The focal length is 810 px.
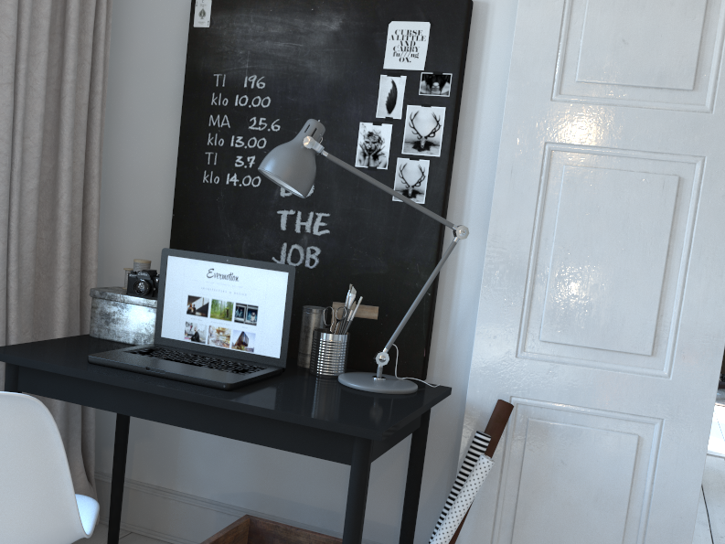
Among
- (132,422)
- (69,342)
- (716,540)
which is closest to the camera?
(69,342)

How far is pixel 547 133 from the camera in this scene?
7.42 ft

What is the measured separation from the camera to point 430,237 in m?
2.49

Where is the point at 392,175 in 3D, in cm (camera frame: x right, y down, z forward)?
(9, -30, 252)

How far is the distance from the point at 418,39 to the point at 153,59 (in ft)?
3.22

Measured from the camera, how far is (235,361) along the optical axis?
231 cm

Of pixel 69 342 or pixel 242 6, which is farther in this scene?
pixel 242 6

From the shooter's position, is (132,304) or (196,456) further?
(196,456)

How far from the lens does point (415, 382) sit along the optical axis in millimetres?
2408

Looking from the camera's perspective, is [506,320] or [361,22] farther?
[361,22]

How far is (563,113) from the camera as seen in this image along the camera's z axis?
2.25m

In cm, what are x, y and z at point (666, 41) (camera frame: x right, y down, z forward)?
(81, -61, 220)

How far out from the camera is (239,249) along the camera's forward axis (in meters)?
2.71

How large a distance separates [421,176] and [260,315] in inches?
25.7

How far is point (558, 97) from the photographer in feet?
7.40

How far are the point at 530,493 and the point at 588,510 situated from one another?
0.54 ft

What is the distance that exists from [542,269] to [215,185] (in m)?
1.13

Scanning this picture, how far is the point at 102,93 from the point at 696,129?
6.25 ft

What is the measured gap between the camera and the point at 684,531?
2.23m

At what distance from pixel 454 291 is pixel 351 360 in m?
0.40

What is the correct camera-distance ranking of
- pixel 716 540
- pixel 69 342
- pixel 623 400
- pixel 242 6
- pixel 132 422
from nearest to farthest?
pixel 623 400, pixel 69 342, pixel 242 6, pixel 132 422, pixel 716 540

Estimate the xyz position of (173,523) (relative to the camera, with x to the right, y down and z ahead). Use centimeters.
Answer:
(-68, 91, 287)

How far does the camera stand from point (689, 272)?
7.24 feet
